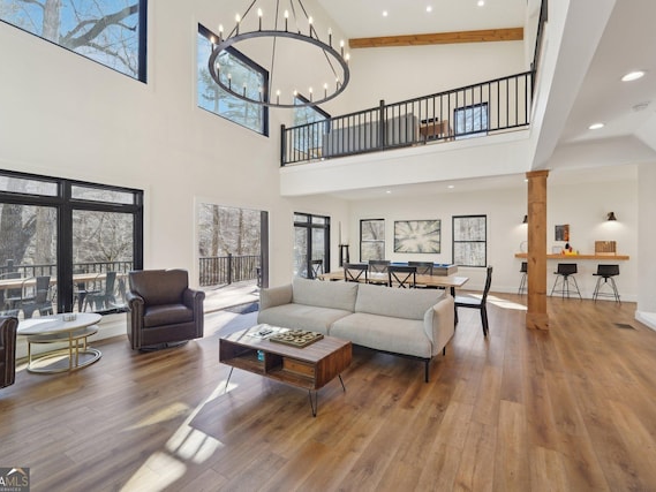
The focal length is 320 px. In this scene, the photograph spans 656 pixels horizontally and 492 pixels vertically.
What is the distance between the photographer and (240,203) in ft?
20.4

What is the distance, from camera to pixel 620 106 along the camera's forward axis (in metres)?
3.11

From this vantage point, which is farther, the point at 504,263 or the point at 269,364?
the point at 504,263

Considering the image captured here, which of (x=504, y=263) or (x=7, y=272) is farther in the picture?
(x=504, y=263)

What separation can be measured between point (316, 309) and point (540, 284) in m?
3.51

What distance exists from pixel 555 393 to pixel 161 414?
130 inches

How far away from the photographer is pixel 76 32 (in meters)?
4.03

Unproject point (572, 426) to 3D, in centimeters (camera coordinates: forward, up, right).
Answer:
(230, -130, 176)

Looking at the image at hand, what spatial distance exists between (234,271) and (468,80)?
8.57 metres

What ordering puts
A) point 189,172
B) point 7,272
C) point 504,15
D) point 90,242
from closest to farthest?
1. point 7,272
2. point 90,242
3. point 189,172
4. point 504,15

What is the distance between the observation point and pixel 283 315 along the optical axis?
390 cm

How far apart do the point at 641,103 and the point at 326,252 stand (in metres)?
7.23

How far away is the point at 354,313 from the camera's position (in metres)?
3.87

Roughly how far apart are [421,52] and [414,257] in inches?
234

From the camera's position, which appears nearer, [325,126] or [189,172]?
[189,172]

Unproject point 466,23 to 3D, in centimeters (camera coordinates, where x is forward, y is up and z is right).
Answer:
(808, 566, 351)

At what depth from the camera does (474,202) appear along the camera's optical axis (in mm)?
8493

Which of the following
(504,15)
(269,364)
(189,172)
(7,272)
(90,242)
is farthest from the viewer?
(504,15)

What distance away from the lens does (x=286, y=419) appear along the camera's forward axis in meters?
2.36

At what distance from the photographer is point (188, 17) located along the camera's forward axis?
5238 millimetres

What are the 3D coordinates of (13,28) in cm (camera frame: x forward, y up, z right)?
(342, 238, -344)

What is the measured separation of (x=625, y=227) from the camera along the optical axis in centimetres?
701

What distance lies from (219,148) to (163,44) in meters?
1.71
